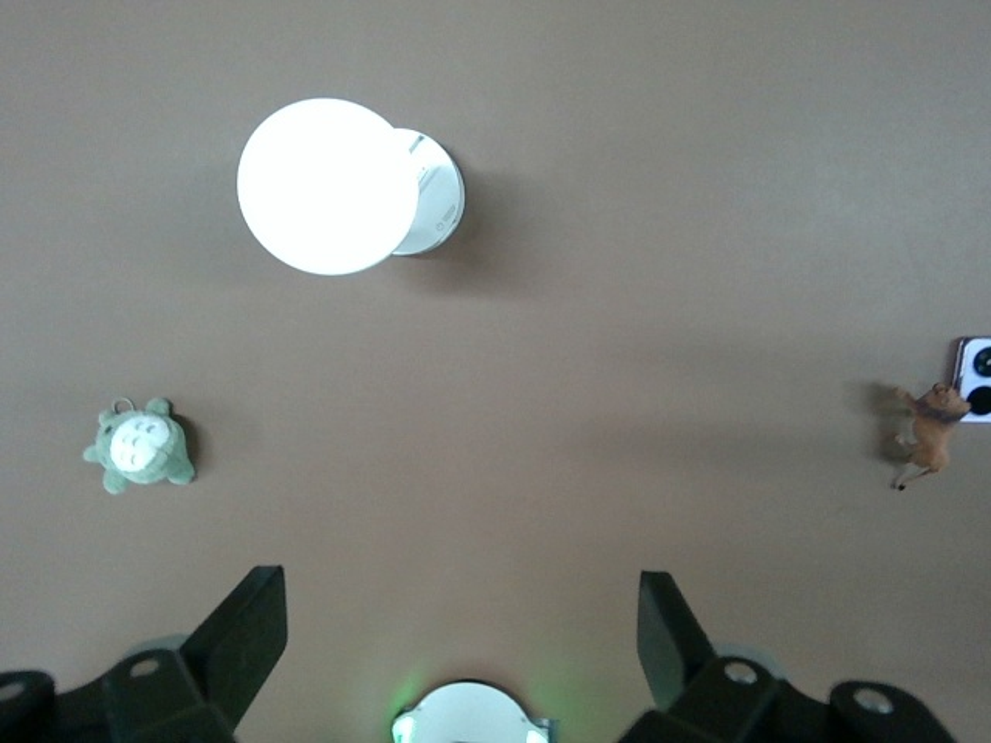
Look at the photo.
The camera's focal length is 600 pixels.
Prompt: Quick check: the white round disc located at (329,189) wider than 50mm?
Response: yes

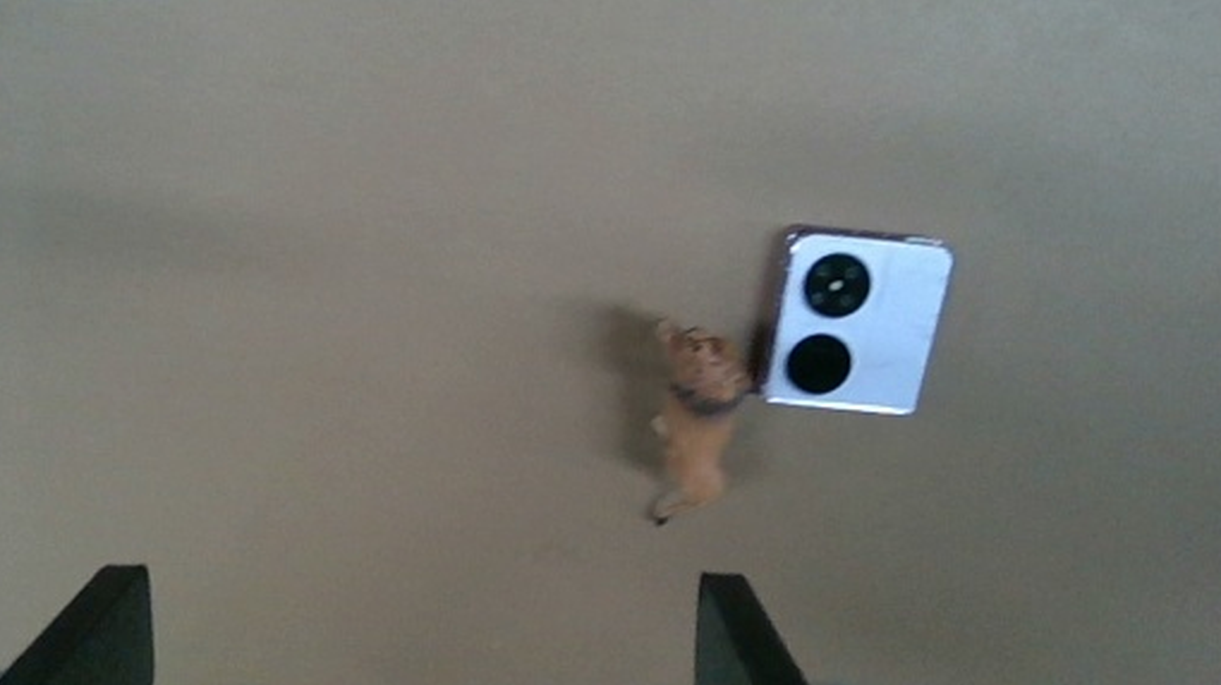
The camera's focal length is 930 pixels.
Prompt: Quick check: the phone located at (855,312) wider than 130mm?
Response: no

